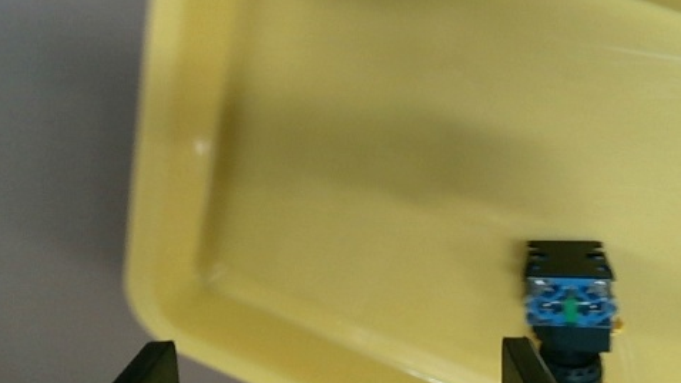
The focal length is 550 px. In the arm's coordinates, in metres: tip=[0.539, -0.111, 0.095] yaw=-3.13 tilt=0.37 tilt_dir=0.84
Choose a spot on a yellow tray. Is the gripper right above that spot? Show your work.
Yellow tray: pixel (425, 63)
Where the gripper would land: (407, 193)
Error right in the picture ≈ 0.006 m
Error up in the picture ≈ 0.063 m
Picture right, in the arm's axes = (cos(yaw), sin(yaw)) = (cos(-3.13), sin(-3.13)) = (-1.000, -0.012)
Picture up, in the arm's axes = (-sin(yaw), cos(yaw)) = (0.012, -1.000)
Move = error right × picture right + error up × picture up = 0.006 × (-1.000, -0.012) + 0.063 × (0.012, -1.000) = (-0.005, -0.063) m
Target = tip + move = (0.539, -0.111) + (-0.005, -0.063) = (0.534, -0.174) m
Length of the move = √((-0.005)² + (-0.063)²) = 0.063 m
Lined up (within 0.02 m)? 0.063 ≥ 0.02, so no
